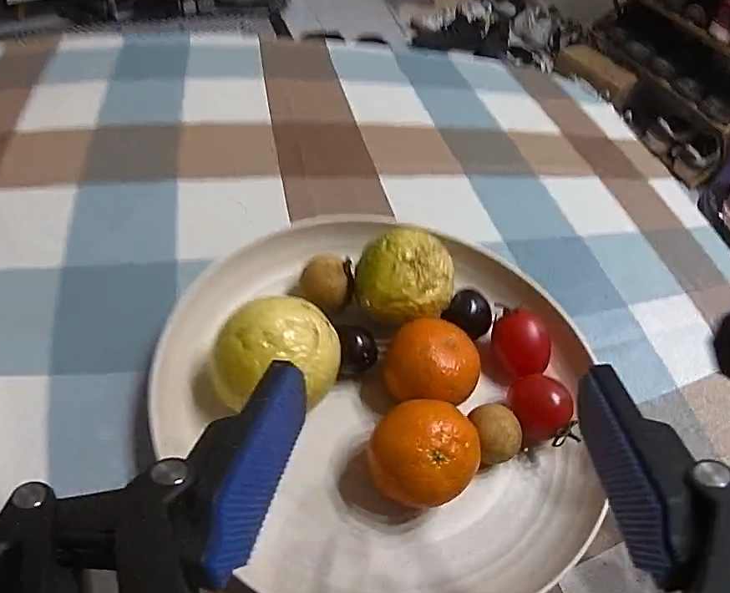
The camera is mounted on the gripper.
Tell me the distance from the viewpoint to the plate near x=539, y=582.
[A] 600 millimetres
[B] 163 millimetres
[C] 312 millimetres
[B] 163 millimetres

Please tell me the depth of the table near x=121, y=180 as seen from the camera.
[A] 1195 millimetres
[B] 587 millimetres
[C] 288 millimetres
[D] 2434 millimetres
[C] 288 millimetres

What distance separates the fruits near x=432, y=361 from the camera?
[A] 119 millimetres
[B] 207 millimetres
[B] 207 millimetres

